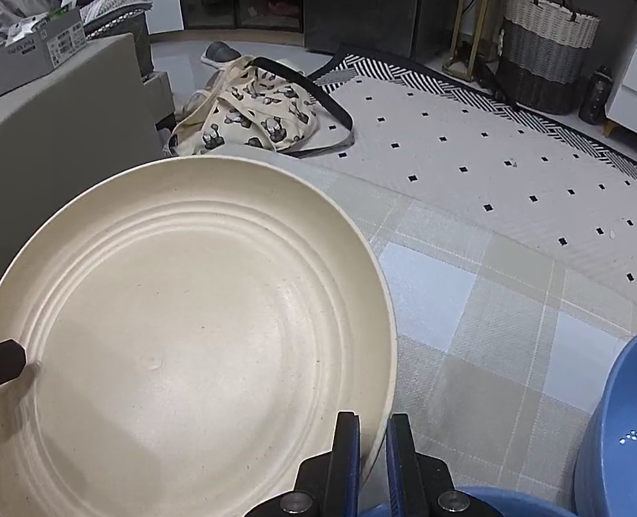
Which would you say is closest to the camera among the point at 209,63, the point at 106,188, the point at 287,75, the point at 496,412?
the point at 106,188

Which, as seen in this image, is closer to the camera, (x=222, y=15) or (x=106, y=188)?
(x=106, y=188)

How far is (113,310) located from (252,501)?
11.0 cm

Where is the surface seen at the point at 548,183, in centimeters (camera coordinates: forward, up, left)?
(92.7, 22.6, -60.7)

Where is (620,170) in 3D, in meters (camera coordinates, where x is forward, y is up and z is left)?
(1.008, 0.343, -0.968)

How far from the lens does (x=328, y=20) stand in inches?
56.08

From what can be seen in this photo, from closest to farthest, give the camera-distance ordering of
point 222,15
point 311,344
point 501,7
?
point 311,344
point 501,7
point 222,15

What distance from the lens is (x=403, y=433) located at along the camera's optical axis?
9.8cm

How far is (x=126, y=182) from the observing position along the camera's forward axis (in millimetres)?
188

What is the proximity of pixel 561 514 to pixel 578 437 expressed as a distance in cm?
12.2

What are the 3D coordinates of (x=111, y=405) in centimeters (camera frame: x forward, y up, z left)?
(15.0, -6.0, 9.4)

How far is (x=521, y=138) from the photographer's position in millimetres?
1077

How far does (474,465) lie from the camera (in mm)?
198

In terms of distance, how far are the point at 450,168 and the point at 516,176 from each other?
0.595 ft

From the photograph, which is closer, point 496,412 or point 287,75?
point 496,412

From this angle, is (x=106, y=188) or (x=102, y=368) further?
(x=106, y=188)

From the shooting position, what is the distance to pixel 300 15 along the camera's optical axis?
158.8 centimetres

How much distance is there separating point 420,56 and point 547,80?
493 millimetres

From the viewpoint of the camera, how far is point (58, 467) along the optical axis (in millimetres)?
134

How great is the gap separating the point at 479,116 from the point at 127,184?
1225 millimetres

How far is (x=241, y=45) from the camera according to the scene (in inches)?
66.55

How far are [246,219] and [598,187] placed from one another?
1.14m

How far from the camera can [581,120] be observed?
121.2 centimetres
